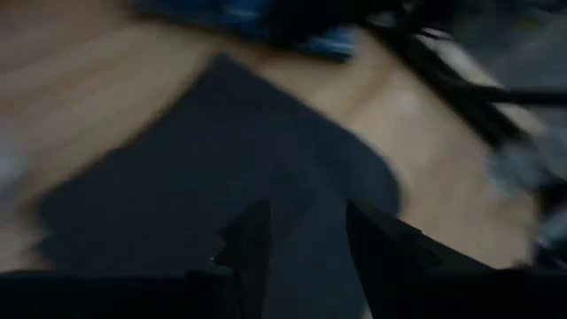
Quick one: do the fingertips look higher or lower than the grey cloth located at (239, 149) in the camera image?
Lower
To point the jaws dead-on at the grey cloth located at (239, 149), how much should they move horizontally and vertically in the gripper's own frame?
Left 6.1 cm, down 3.9 cm
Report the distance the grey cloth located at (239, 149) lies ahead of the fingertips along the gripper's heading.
Roughly 20.3 cm
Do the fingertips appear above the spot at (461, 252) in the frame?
Yes
